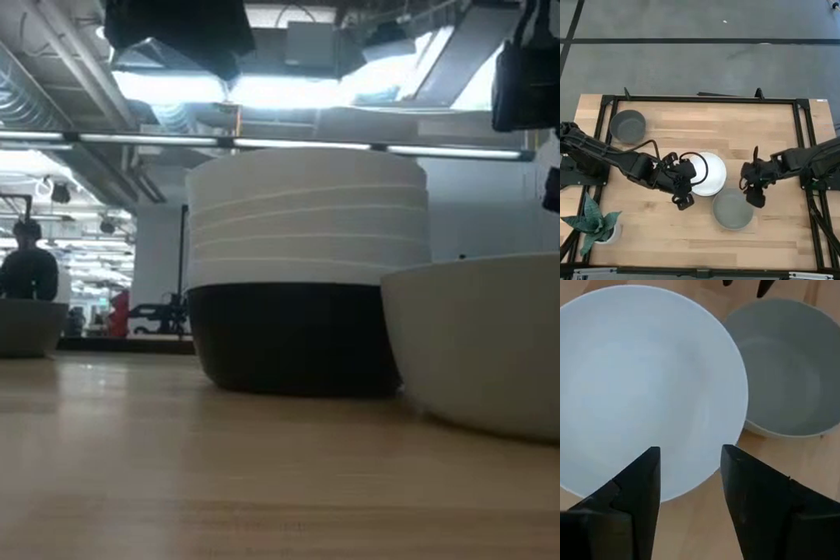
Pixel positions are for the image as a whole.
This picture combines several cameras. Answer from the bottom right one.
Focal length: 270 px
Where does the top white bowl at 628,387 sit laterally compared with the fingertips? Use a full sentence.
Laterally, the top white bowl at 628,387 lies away from the gripper tips by 1.7 inches to the left.
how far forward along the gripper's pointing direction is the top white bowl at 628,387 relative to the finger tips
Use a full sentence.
The forward offset of the top white bowl at 628,387 from the gripper's fingertips along the tool axis is 5.8 inches.
